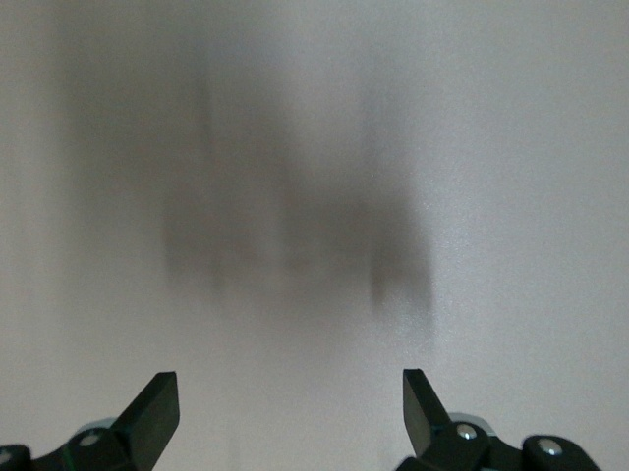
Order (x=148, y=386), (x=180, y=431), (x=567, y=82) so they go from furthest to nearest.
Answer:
1. (x=180, y=431)
2. (x=567, y=82)
3. (x=148, y=386)

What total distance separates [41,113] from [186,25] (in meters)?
0.11

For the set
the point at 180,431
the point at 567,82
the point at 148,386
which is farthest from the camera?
the point at 180,431

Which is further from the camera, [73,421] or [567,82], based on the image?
[73,421]

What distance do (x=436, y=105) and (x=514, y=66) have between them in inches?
1.71

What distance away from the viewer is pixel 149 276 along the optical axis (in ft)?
0.77

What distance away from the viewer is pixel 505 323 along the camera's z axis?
211mm

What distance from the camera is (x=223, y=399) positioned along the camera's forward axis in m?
0.23

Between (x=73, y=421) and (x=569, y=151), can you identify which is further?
(x=73, y=421)

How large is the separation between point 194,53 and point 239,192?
0.280 feet

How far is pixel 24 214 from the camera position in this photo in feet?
0.79

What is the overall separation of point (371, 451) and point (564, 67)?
240mm

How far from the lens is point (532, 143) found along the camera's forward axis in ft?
0.66

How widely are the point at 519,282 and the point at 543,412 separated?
0.250 feet

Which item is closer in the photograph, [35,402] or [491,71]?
[491,71]

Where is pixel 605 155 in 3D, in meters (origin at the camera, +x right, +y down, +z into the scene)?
(0.151, -0.043, 0.197)

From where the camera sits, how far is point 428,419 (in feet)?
0.38

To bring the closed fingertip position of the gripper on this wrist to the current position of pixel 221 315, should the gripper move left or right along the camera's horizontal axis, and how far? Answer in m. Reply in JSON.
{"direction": "left", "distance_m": 0.047}

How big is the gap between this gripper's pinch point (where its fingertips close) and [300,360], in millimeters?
64

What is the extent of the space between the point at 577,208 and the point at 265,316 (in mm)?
182

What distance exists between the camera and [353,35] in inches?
8.25

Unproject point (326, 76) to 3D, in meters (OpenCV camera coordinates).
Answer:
(0.006, -0.091, 0.214)

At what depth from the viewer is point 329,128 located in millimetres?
216

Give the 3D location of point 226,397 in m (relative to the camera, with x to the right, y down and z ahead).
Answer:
(-0.056, 0.099, 0.233)

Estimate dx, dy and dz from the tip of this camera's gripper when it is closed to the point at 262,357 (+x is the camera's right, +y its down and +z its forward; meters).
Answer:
(-0.022, 0.013, 0.065)

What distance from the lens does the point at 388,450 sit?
225 mm

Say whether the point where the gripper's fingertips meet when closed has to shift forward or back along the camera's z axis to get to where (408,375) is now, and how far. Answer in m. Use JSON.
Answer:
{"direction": "back", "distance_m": 0.022}
